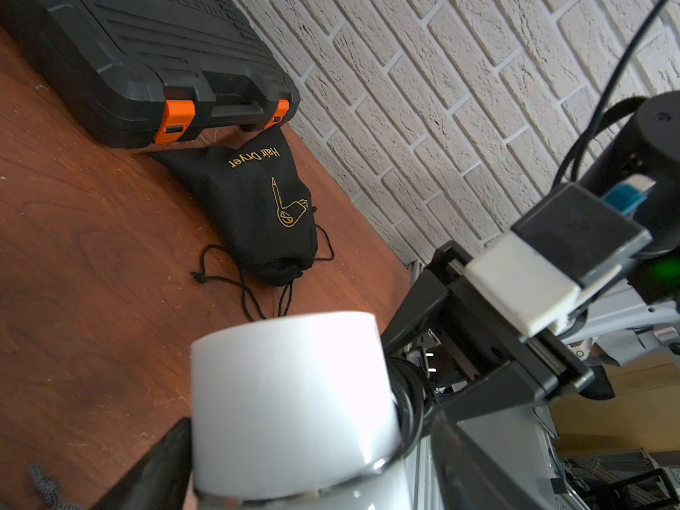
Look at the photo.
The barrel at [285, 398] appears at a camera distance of 6.9 cm.
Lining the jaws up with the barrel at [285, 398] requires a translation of 0.8 cm left and 2.9 cm up.
